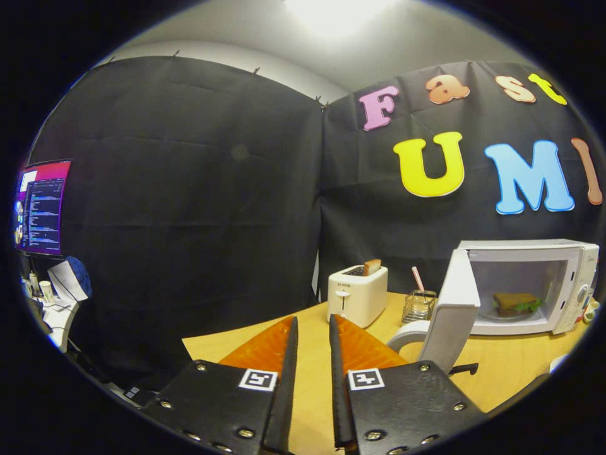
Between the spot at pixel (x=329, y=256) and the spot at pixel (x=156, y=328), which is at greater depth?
The spot at pixel (x=329, y=256).
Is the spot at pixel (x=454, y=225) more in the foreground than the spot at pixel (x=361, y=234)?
Yep.
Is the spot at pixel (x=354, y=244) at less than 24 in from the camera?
Nope.
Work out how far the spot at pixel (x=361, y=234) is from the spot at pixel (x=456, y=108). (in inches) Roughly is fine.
33 in.
